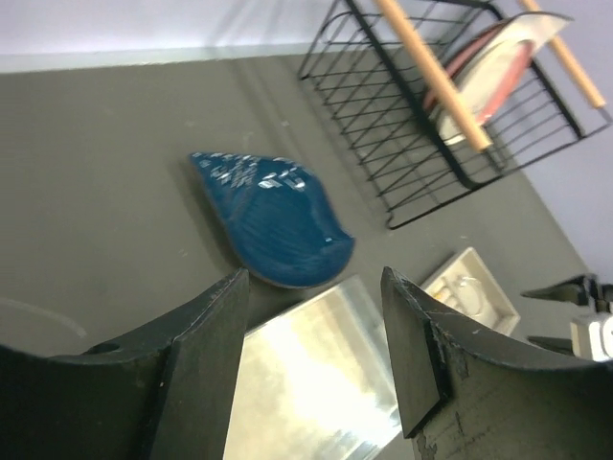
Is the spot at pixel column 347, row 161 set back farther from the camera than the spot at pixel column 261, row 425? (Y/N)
Y
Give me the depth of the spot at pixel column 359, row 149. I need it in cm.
58.3 cm
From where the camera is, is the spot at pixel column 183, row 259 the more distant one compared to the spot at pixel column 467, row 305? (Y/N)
N
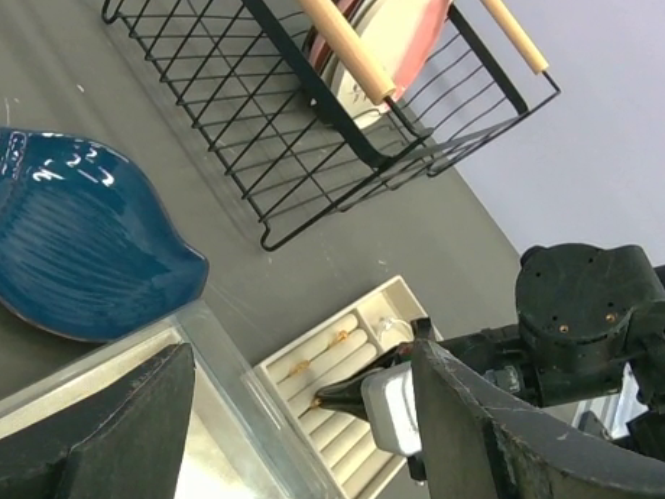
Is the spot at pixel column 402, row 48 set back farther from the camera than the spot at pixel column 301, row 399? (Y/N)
Y
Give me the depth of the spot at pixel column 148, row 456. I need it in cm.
10.4 cm
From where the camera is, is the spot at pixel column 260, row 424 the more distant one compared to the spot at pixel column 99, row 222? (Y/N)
N
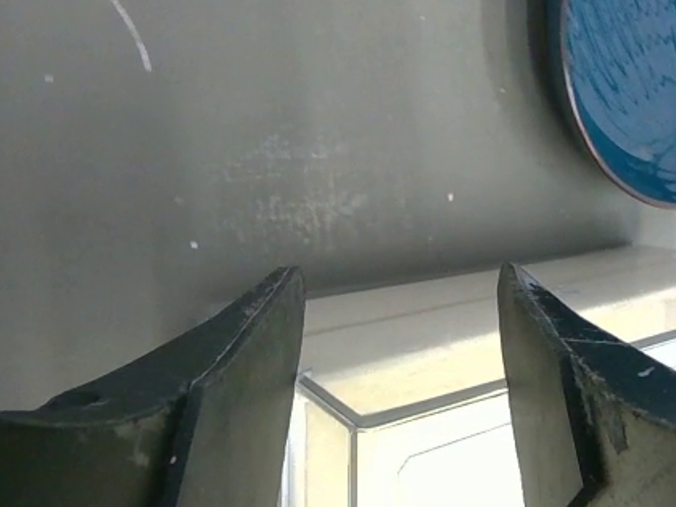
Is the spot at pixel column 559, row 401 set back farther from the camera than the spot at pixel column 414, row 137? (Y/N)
N
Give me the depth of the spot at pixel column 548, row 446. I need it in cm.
9.9 cm
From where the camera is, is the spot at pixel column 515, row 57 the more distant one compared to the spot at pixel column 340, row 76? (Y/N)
Y
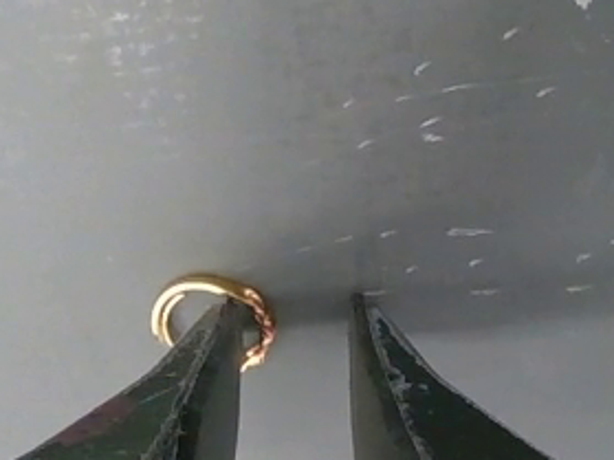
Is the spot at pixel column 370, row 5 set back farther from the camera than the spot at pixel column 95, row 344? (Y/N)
N
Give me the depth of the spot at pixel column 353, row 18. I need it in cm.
11.9 cm
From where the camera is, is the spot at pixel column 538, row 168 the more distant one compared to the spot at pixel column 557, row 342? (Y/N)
N
